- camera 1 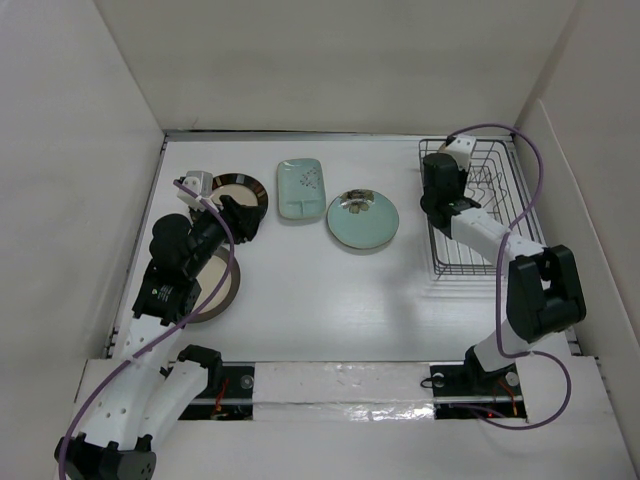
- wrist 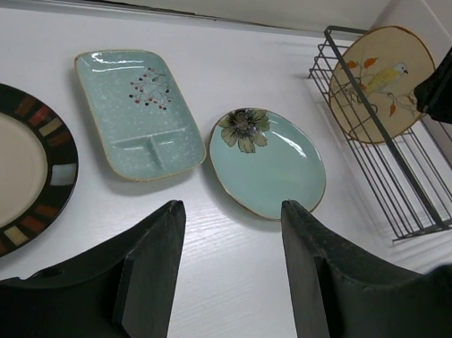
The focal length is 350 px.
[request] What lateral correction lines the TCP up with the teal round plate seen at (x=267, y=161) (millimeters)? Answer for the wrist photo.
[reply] 41 mm right.
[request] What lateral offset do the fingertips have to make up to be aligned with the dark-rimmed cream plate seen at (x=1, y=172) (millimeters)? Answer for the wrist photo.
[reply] 254 mm left.
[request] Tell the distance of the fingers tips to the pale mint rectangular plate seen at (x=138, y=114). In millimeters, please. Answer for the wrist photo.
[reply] ~378 mm.
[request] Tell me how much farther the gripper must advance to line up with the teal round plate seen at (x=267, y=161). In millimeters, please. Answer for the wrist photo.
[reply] ~270 mm.
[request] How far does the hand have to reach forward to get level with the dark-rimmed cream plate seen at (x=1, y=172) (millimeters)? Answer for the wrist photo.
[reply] ~149 mm.
